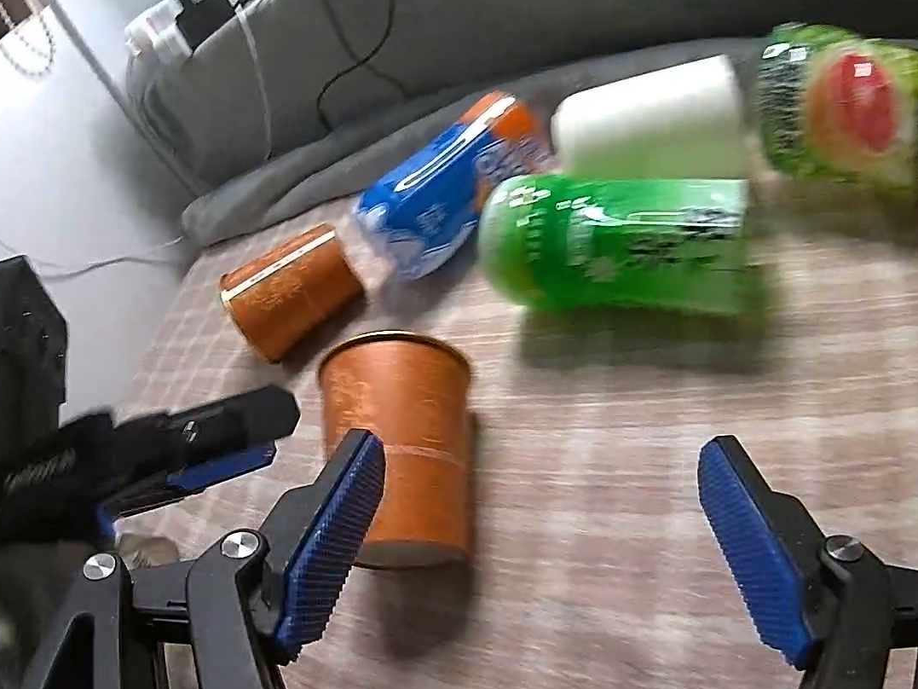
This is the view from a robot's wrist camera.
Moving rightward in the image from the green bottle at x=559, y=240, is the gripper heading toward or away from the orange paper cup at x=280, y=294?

Away from.

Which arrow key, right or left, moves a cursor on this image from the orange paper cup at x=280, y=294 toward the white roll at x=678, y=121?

Right.

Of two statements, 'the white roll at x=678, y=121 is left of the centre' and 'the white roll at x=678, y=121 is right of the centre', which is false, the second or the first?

The first.

